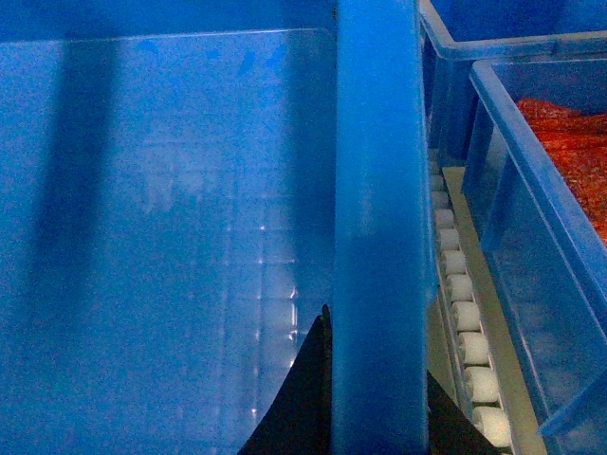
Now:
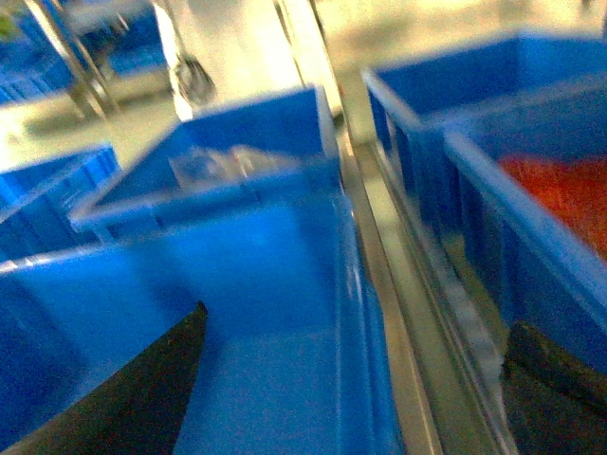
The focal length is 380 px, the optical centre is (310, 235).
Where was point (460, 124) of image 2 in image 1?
[489, 50]
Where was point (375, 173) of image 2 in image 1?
hidden
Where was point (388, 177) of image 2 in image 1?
hidden
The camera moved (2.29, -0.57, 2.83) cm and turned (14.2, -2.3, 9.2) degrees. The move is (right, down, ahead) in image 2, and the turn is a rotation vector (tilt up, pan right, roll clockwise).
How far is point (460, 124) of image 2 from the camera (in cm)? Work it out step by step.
In image 1: (489, 50)
Lens distortion: small
Without the rotation = (489, 50) rotated by (-14.2, 2.3, -9.2) degrees = (468, 129)
Parallax in x = 468 − 460 = 8 px, too small to triangulate
Estimated depth ≈ 42.8 cm
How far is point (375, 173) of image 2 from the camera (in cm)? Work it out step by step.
In image 1: hidden, so can't triangulate
Estimated depth ≈ 77.1 cm
